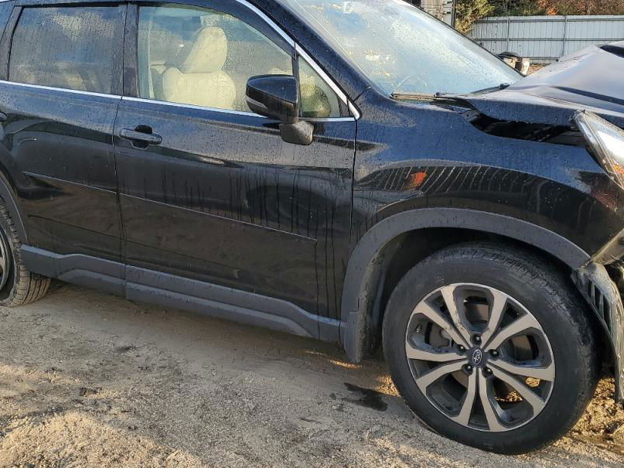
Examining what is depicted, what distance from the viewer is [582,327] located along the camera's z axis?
8.87ft

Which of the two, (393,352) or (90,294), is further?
(90,294)

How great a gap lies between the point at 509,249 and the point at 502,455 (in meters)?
0.84

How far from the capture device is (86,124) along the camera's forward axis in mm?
3833

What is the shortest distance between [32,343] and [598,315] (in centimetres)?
304

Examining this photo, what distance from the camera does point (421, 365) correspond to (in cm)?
308

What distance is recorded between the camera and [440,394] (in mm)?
3094

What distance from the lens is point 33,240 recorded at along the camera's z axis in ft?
14.1

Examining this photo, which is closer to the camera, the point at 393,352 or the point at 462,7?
the point at 393,352

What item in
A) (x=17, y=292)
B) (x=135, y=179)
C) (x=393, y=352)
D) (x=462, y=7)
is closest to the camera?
(x=393, y=352)

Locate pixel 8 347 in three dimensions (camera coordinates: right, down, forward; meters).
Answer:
(-1.68, 0.63, 4.11)

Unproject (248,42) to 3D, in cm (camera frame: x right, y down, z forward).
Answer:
(-30, -91, 342)

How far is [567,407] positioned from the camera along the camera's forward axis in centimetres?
276

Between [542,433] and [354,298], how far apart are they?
36.3 inches

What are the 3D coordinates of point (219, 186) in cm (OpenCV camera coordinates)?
(-43, -22, 341)

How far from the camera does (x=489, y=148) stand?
2799 mm

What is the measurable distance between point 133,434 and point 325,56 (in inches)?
72.3

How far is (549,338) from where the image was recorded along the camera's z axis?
2.73 meters

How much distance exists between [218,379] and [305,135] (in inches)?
53.5

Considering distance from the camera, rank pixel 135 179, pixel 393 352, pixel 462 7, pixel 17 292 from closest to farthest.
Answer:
pixel 393 352 → pixel 135 179 → pixel 17 292 → pixel 462 7

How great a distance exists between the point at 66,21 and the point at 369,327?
2.43 m

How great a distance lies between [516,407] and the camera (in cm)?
297

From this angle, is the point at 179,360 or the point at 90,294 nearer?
the point at 179,360
